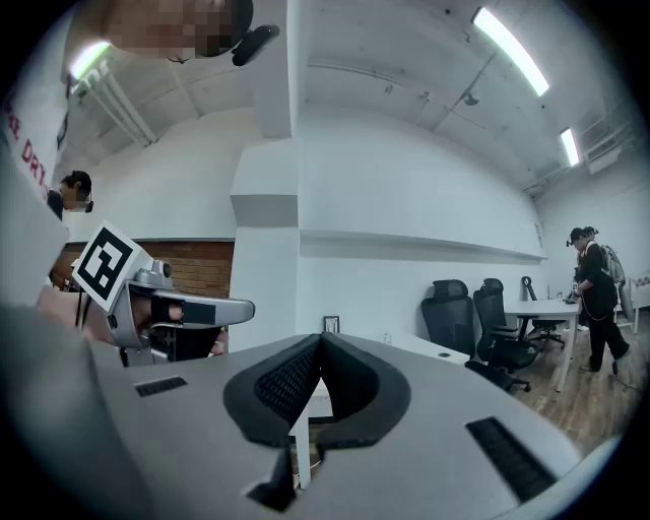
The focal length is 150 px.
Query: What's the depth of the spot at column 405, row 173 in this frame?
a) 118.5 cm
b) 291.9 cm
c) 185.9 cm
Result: a
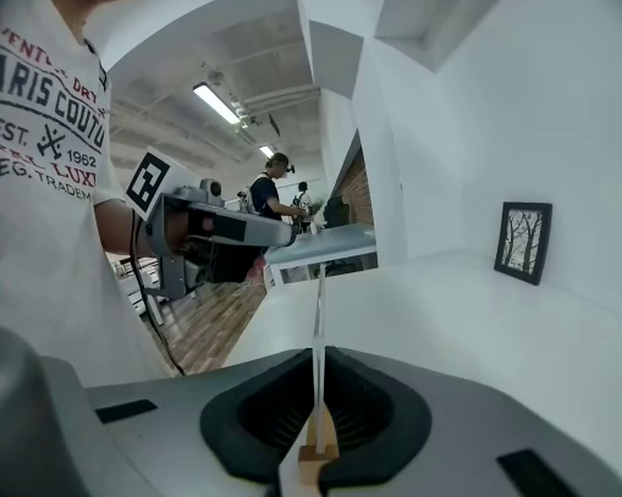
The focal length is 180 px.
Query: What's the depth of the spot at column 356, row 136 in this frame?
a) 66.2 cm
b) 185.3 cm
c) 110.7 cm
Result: c
